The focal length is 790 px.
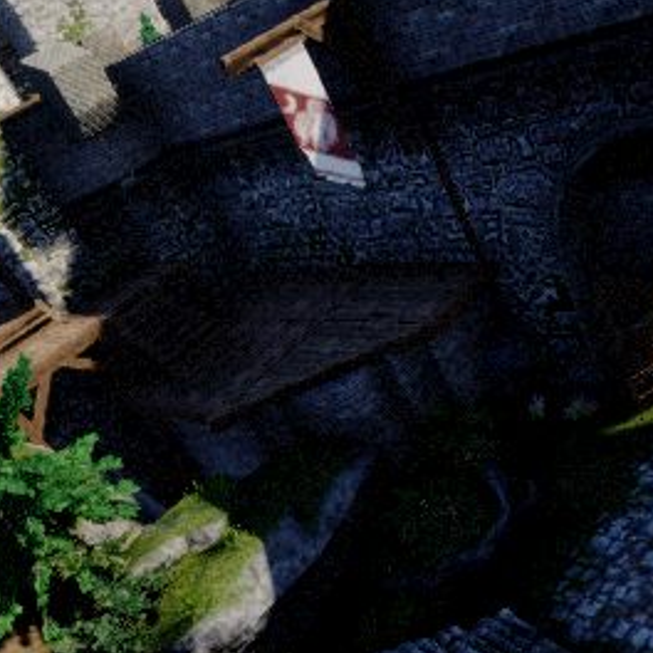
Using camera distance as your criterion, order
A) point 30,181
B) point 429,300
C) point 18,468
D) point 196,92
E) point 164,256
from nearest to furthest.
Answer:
point 18,468 → point 429,300 → point 196,92 → point 30,181 → point 164,256

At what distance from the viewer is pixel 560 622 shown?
12.7 metres

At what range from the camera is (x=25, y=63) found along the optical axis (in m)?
21.5

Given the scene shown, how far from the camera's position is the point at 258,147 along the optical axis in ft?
68.9

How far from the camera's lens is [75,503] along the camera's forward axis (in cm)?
1397

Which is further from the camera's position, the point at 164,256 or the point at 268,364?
the point at 164,256

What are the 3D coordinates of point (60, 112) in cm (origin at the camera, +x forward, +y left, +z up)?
(2169, 676, 546)

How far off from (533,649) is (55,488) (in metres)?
8.63

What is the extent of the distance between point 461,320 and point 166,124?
1041 cm

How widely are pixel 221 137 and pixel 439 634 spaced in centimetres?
1409

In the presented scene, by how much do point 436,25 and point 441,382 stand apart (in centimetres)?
744

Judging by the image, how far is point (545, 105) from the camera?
14692 millimetres

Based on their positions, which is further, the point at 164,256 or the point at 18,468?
the point at 164,256

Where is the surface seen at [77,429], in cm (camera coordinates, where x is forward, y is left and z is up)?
(2228, 671, -289)

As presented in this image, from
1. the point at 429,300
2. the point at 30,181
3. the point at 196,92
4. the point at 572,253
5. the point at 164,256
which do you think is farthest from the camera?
the point at 164,256

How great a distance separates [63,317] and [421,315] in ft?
34.2

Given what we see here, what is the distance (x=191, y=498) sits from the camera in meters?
16.0

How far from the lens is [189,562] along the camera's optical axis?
563 inches

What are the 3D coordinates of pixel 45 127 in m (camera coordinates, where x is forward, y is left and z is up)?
(22.16, 7.30, 5.18)

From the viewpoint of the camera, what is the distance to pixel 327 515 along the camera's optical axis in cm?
1506

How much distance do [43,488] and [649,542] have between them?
35.5 feet

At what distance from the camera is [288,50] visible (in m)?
14.3

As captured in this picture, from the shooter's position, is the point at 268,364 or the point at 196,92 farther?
the point at 196,92
